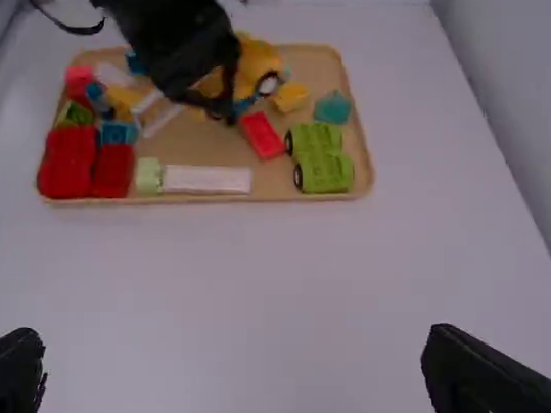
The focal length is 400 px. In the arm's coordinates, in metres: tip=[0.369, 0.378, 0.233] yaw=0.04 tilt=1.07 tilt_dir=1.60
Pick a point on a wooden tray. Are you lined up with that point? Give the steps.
Wooden tray: pixel (199, 142)
Spot straight below the gripper: below the image
Gap right in the image ≈ -0.036 m
Gap up in the image ≈ 0.314 m
Image right, in the arm's axes = (cos(yaw), sin(yaw)) = (cos(0.04), sin(0.04)) = (0.999, 0.040)
Image up, in the arm's axes = (-sin(yaw), cos(yaw)) = (-0.040, 0.999)
Move = gap right × image right + gap up × image up = -0.036 × (0.999, 0.040) + 0.314 × (-0.040, 0.999) = (-0.049, 0.312) m
Target = tip + move = (0.369, 0.378) + (-0.049, 0.312) = (0.320, 0.690) m
Length of the move = √((-0.049)² + 0.312²) = 0.316 m
Lined up (within 0.02 m)? 0.316 ≥ 0.02, so no
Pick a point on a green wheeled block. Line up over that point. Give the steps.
Green wheeled block: pixel (321, 156)
Spot straight below the gripper: below the image
Gap right in the image ≈ 0.101 m
Gap up in the image ≈ 0.272 m
Image right, in the arm's axes = (cos(yaw), sin(yaw)) = (cos(0.04), sin(0.04)) = (0.999, 0.040)
Image up, in the arm's axes = (-sin(yaw), cos(yaw)) = (-0.040, 0.999)
Move = gap right × image right + gap up × image up = 0.101 × (0.999, 0.040) + 0.272 × (-0.040, 0.999) = (0.090, 0.276) m
Target = tip + move = (0.369, 0.378) + (0.090, 0.276) = (0.459, 0.654) m
Length of the move = √(0.090² + 0.276²) = 0.290 m
Lined up before the move (within 0.02 m)? 0.290 ≥ 0.02, so no
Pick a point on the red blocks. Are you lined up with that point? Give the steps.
Red blocks: pixel (98, 161)
Spot straight below the gripper: below the image
Gap right in the image ≈ -0.145 m
Gap up in the image ≈ 0.268 m
Image right, in the arm's axes = (cos(yaw), sin(yaw)) = (cos(0.04), sin(0.04)) = (0.999, 0.040)
Image up, in the arm's axes = (-sin(yaw), cos(yaw)) = (-0.040, 0.999)
Move = gap right × image right + gap up × image up = -0.145 × (0.999, 0.040) + 0.268 × (-0.040, 0.999) = (-0.156, 0.262) m
Target = tip + move = (0.369, 0.378) + (-0.156, 0.262) = (0.213, 0.640) m
Length of the move = √((-0.156)² + 0.262²) = 0.305 m
Lined up (within 0.02 m)? 0.305 ≥ 0.02, so no
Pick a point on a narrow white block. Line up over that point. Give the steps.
Narrow white block: pixel (208, 179)
Spot straight below the gripper: below the image
Gap right in the image ≈ -0.024 m
Gap up in the image ≈ 0.248 m
Image right, in the arm's axes = (cos(yaw), sin(yaw)) = (cos(0.04), sin(0.04)) = (0.999, 0.040)
Image up, in the arm's axes = (-sin(yaw), cos(yaw)) = (-0.040, 0.999)
Move = gap right × image right + gap up × image up = -0.024 × (0.999, 0.040) + 0.248 × (-0.040, 0.999) = (-0.034, 0.247) m
Target = tip + move = (0.369, 0.378) + (-0.034, 0.247) = (0.335, 0.625) m
Length of the move = √((-0.034)² + 0.247²) = 0.249 m
Lined up before the move (within 0.02 m)? 0.249 ≥ 0.02, so no
